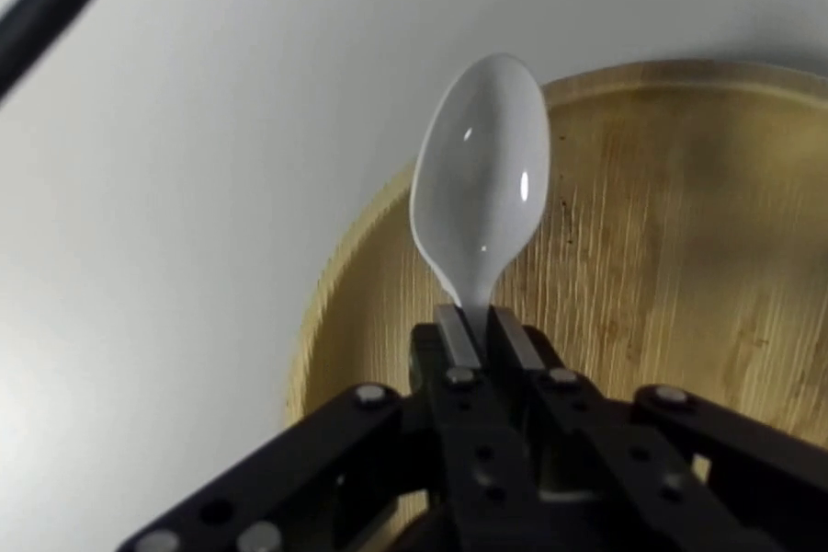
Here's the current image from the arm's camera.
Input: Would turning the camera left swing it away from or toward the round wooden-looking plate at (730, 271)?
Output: away from
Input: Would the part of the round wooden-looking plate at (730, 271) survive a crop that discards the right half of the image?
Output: no
